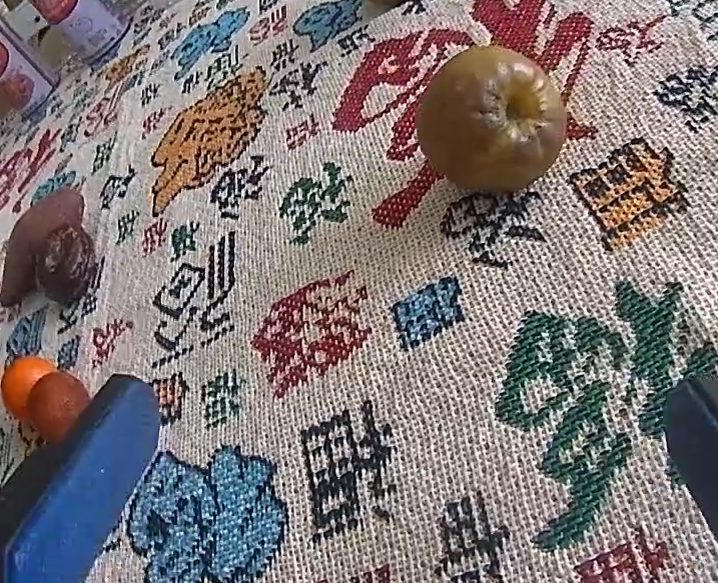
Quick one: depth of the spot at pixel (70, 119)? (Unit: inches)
Somewhere near 20.1 inches.
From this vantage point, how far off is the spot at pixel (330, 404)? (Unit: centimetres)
It's about 19.8 centimetres away.
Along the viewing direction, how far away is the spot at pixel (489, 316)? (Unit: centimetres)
18.4 centimetres from the camera.
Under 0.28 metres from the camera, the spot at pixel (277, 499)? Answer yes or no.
yes
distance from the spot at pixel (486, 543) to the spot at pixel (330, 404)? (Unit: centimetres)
My estimate is 7.0 centimetres.
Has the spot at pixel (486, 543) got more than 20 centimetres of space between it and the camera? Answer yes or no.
no
